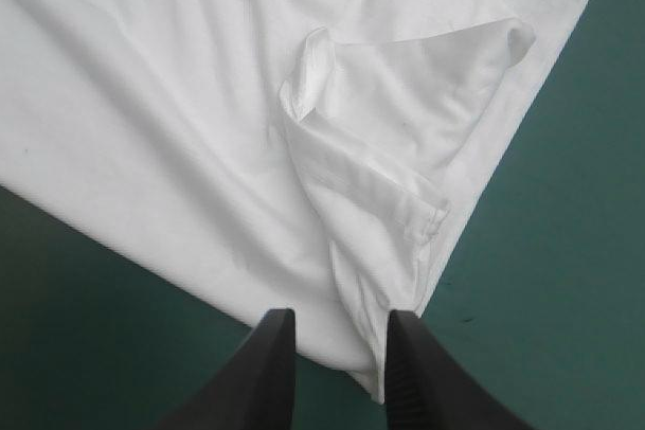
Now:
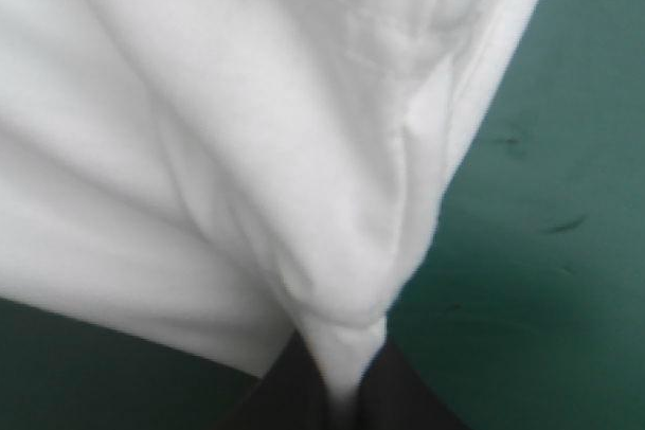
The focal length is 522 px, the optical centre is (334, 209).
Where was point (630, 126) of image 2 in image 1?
[489, 285]
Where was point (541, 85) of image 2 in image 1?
[459, 266]
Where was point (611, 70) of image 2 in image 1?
[482, 265]
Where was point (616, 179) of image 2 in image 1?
[485, 303]
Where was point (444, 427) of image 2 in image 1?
on the gripper
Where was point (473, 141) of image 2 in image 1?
[436, 282]
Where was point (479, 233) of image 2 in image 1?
[436, 317]
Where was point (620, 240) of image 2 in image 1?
[486, 327]
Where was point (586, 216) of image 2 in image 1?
[474, 316]
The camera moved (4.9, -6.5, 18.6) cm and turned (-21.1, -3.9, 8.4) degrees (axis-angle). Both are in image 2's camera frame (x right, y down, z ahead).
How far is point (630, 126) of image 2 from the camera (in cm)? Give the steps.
In image 1: (489, 285)
Lens distortion: small
Corrected for the turn = (489, 285) rotated by (21.1, 3.9, -8.4) degrees = (528, 63)
Parallax in x = 528 - 630 = -102 px
Pixels from centre = 528 - 334 = 194 px
Depth = (focal length · move right - pixels from centre · move ahead) / parallax = (522 · 4.9 - 194 · 18.6) / (-102) = (2557.8 - 3608.4) / (-102) = -1050.6 / (-102) = 10.3 cm
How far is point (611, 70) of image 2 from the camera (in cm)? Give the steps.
In image 1: (482, 265)
Lens distortion: small
Corrected for the turn = (482, 265) rotated by (21.1, 3.9, -8.4) degrees = (520, 42)
Parallax in x = 520 - 611 = -91 px
Pixels from centre = 520 - 334 = 186 px
Depth = (focal length · move right - pixels from centre · move ahead) / parallax = (522 · 4.9 - 186 · 18.6) / (-91) = (2557.8 - 3459.6) / (-91) = -901.8 / (-91) = 9.9 cm
